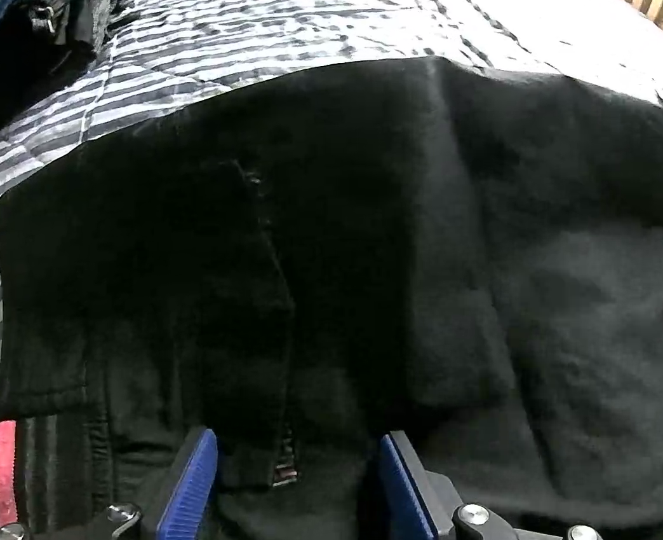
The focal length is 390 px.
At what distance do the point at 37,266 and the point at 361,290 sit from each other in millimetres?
139

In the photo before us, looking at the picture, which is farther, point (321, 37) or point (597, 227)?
point (321, 37)

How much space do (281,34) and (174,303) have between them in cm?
24.4

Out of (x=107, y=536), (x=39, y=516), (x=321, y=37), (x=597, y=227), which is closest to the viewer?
(x=107, y=536)

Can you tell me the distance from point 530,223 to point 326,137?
91 millimetres

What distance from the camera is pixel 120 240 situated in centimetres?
14.2

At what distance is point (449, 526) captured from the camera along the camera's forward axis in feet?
0.214

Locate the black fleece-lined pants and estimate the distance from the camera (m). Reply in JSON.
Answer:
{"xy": [359, 218], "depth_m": 0.141}

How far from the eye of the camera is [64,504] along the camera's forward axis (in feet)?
0.325

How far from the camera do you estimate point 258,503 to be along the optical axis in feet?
0.355

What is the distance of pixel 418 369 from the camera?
12.1 centimetres

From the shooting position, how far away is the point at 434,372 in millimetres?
121

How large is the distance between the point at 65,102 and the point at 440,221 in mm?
291

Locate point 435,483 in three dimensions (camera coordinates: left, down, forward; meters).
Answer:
(-0.026, 0.050, 0.082)

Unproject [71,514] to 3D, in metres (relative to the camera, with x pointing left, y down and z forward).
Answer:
(0.093, 0.085, 0.098)

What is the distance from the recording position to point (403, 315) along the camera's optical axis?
5.03 inches

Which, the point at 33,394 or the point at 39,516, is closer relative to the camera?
the point at 39,516

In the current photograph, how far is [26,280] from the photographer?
0.450 ft
